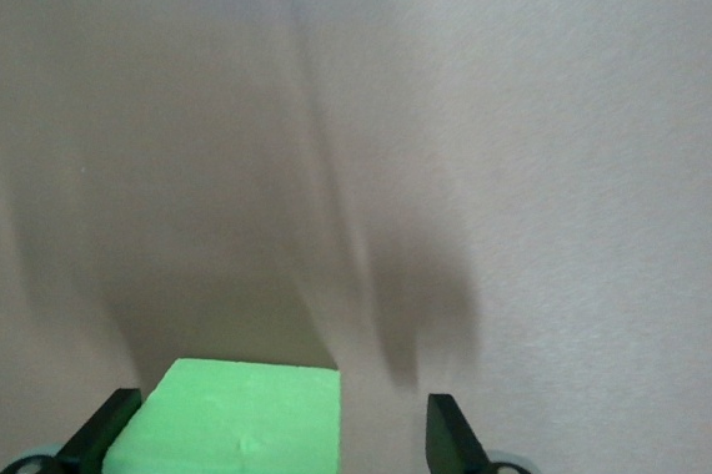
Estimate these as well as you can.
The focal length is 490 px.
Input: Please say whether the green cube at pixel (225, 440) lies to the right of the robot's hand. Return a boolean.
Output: false
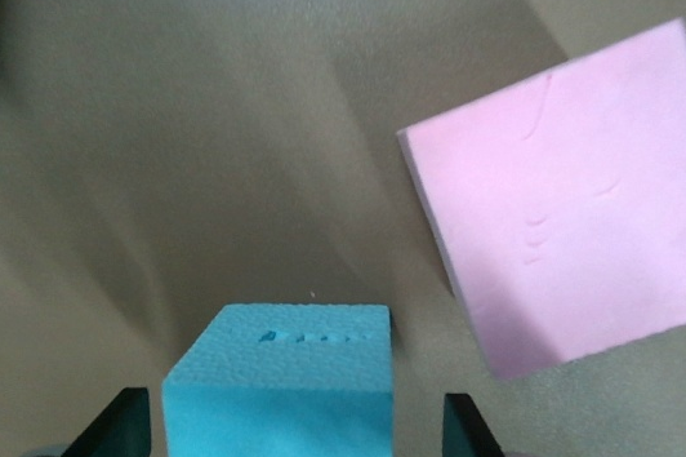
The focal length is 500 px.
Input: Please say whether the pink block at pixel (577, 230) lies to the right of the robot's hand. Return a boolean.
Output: true
